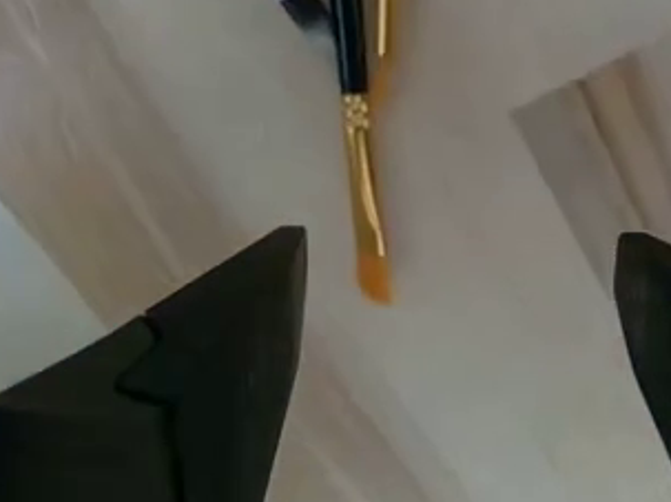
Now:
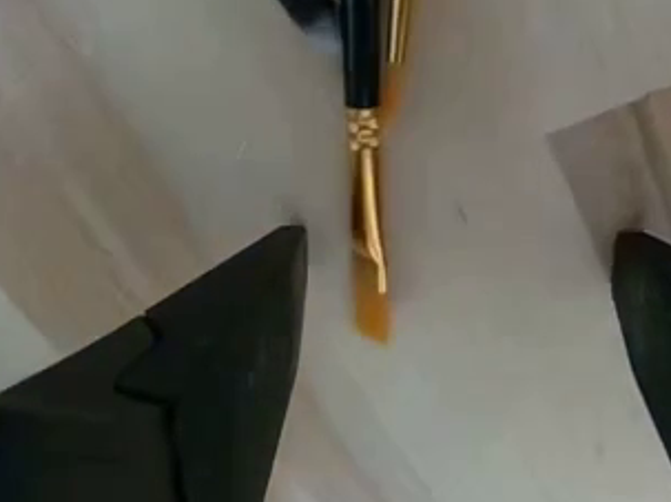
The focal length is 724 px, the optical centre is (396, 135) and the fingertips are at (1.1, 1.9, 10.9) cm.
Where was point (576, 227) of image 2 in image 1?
[543, 191]
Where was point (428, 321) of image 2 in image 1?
[425, 284]
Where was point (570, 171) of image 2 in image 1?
[532, 142]
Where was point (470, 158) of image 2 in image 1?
[448, 134]
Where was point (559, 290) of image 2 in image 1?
[535, 250]
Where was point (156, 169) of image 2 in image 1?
[190, 161]
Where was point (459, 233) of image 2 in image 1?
[445, 202]
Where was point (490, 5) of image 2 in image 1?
[454, 4]
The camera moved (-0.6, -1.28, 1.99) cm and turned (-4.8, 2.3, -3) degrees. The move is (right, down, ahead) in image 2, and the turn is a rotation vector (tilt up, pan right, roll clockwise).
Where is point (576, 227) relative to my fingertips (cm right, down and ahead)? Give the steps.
Match in image 1: (543, 191)
Lens distortion: small
Corrected for the turn = (543, 191) rotated by (4.8, -2.3, 3) degrees = (511, 137)
Shift in y = 137 - 227 = -90 px
Pixels from centre = 137 - 135 = 2 px
Depth = (focal length · move down - pixels from centre · move ahead) / shift = (724 · (-1.28) - 2 · 1.99) / (-90) = (-926.72 - 3.98) / (-90) = -930.7 / (-90) = 10.3 cm
Right of the camera = (x - centre x) · depth / focal length = (576 - 396) · 10.3 / 724 = 2.6 cm
Down from the camera = (y - centre y) · depth / focal length = (227 - 135) · 10.3 / 724 = 1.3 cm
Offset = (right, down, depth) - fingertips = (2.6, 1.3, 10.3) - (1.1, 1.9, 10.9) = (1.5, -0.6, -0.6) cm
Would the fingertips close on that exact spot? yes
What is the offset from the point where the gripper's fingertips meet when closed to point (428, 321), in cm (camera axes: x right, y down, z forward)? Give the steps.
Match in image 1: (425, 284)
Lens distortion: small
Corrected for the turn = (425, 284) rotated by (4.8, -2.3, 3) degrees = (390, 222)
Shift in y = 222 - 321 = -99 px
Pixels from centre = 222 - 135 = 87 px
Depth = (focal length · move down - pixels from centre · move ahead) / shift = (724 · (-1.28) - 87 · 1.99) / (-99) = (-926.72 - 173.13) / (-99) = -1099.85 / (-99) = 11.1 cm
Right of the camera = (x - centre x) · depth / focal length = (428 - 396) · 11.1 / 724 = 0.5 cm
Down from the camera = (y - centre y) · depth / focal length = (321 - 135) · 11.1 / 724 = 2.9 cm
Offset = (right, down, depth) - fingertips = (0.5, 2.9, 11.1) - (1.1, 1.9, 10.9) = (-0.6, 1.0, 0.2) cm
Would the fingertips close on that exact spot? maybe
